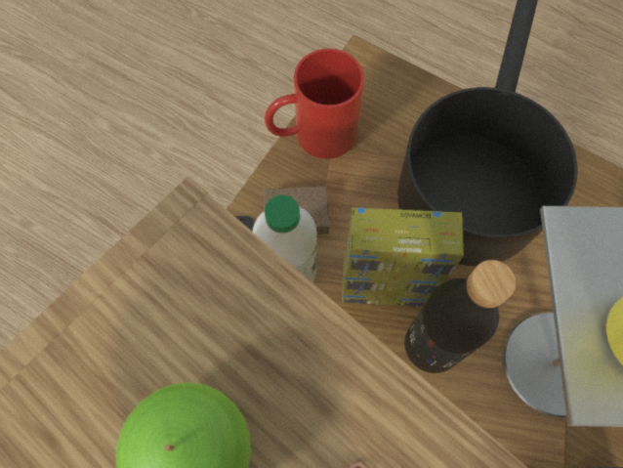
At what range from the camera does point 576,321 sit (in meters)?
0.414

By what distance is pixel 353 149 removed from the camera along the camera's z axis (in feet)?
2.375

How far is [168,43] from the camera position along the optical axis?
1582mm

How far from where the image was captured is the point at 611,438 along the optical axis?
1.988 feet

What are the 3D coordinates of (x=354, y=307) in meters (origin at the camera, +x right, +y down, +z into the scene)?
(0.047, 0.079, 0.652)

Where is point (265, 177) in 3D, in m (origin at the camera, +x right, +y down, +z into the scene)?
(-0.054, -0.066, 0.711)

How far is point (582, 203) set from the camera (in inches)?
27.48

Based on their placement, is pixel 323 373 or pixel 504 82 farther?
pixel 504 82

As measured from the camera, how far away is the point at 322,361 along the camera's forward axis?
35.2 cm

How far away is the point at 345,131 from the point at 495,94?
164 mm

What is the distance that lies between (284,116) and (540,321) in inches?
39.07

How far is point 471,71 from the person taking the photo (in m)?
1.548

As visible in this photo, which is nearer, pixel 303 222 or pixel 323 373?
pixel 323 373

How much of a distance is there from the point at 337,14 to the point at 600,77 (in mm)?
692

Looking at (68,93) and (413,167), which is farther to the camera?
(68,93)

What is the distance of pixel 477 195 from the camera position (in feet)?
2.280

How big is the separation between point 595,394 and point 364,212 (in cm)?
21.8
